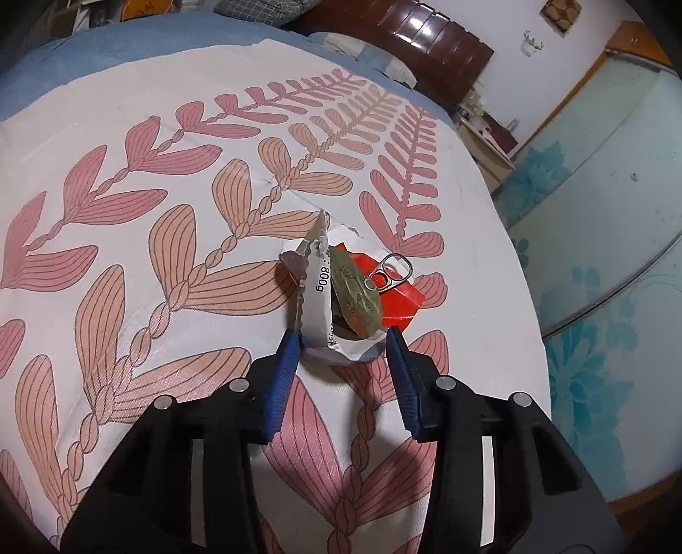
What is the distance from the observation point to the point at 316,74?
499 millimetres

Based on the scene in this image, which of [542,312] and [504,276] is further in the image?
[542,312]

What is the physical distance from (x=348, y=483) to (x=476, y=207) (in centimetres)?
44.6

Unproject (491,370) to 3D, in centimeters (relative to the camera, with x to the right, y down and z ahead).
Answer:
(12.9, 8.0, 18.5)

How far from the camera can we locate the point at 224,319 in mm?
124

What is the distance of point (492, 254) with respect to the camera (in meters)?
0.32

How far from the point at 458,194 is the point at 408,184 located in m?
0.13

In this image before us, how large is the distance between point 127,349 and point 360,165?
0.29 m

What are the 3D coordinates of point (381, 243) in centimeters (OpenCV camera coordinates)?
(3.7, -2.8, 22.4)

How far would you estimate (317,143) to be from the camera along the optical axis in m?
0.28

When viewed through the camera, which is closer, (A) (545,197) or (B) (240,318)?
(B) (240,318)

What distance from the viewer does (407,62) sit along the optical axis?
1164 millimetres

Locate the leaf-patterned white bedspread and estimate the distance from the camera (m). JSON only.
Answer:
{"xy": [128, 222], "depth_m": 0.124}

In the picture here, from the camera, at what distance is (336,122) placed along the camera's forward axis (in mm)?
350

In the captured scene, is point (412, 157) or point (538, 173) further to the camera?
point (538, 173)

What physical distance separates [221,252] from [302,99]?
34.4 centimetres

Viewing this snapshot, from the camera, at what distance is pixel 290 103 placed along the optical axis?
0.32 meters

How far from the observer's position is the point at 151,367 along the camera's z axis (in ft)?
0.30
